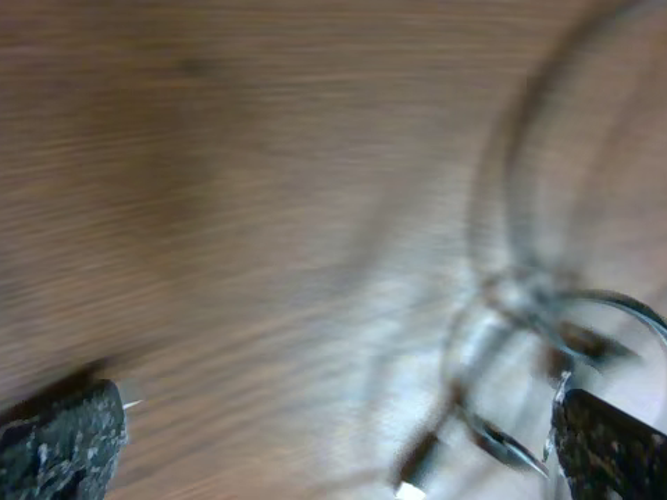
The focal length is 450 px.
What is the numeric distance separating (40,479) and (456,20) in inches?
5.93

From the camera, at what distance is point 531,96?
0.517ft

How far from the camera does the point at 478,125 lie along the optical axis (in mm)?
151

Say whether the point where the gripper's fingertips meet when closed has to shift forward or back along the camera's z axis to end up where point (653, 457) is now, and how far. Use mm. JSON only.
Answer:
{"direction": "back", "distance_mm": 28}

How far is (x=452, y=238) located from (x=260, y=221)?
7.1 centimetres

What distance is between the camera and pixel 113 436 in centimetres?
9.2

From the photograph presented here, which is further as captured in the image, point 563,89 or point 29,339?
point 563,89

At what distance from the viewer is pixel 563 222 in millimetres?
183

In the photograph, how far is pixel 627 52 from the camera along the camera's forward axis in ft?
0.57

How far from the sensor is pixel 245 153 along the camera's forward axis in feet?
0.40

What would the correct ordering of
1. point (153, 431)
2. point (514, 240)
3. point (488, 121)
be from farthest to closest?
1. point (514, 240)
2. point (488, 121)
3. point (153, 431)

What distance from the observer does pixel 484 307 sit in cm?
17.7

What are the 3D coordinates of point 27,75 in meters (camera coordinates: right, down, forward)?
(-0.065, -0.037, 0.098)

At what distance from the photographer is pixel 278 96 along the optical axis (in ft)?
0.40

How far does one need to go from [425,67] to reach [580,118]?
2.99 inches

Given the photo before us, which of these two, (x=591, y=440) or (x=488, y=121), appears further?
(x=488, y=121)

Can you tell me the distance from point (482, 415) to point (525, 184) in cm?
10.2

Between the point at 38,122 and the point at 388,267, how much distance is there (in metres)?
0.10

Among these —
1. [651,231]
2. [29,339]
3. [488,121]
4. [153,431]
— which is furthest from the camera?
[651,231]

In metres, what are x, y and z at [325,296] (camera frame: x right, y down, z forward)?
(-0.002, 0.015, 0.144)

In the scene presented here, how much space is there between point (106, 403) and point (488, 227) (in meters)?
0.13

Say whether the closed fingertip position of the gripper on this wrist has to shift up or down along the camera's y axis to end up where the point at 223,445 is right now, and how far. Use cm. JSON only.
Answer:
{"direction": "down", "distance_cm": 2.8}

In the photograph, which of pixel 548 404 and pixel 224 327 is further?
pixel 548 404

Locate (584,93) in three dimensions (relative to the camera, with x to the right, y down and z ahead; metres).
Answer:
(0.096, -0.060, 0.168)

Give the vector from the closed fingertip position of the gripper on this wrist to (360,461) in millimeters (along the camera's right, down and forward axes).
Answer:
(8, 47, 76)

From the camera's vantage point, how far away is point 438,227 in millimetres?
156

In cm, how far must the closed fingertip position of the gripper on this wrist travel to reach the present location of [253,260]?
5.3
